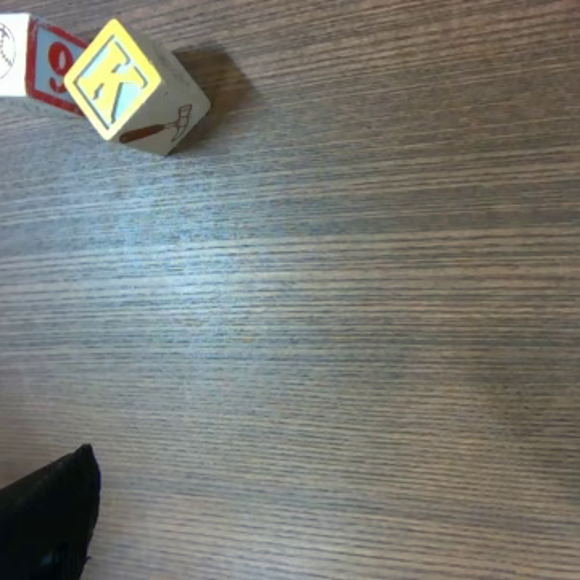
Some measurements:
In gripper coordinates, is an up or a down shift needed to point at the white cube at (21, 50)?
Up
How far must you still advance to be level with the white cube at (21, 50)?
130 mm
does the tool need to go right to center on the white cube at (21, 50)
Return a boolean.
False
